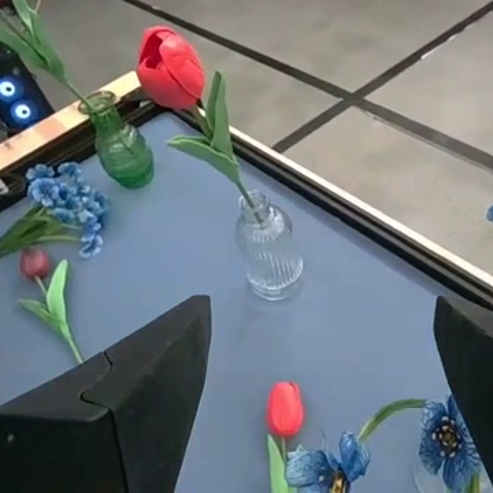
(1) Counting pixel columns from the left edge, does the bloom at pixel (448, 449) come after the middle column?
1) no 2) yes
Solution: 2)
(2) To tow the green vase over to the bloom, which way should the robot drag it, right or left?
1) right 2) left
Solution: 1)
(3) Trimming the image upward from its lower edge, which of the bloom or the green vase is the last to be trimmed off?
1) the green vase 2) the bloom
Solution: 1)
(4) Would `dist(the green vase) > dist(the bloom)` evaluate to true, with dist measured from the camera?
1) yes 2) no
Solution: 1)
